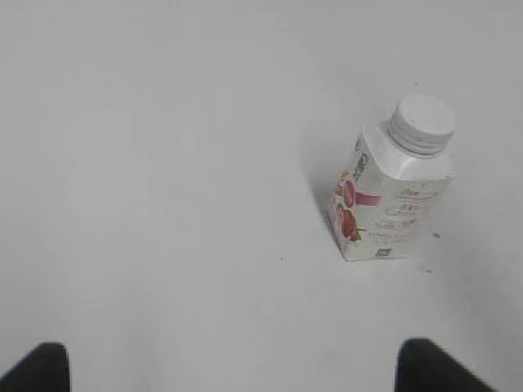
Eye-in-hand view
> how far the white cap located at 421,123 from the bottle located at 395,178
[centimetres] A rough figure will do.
My estimate is 4 cm.
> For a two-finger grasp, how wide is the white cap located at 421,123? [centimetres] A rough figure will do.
Looks like 3 cm.
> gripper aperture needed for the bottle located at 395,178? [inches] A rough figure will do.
Around 2 in across.
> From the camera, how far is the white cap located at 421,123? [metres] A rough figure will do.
0.35 m or so.
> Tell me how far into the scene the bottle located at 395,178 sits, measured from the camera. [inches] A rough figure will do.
It's 14 in away.
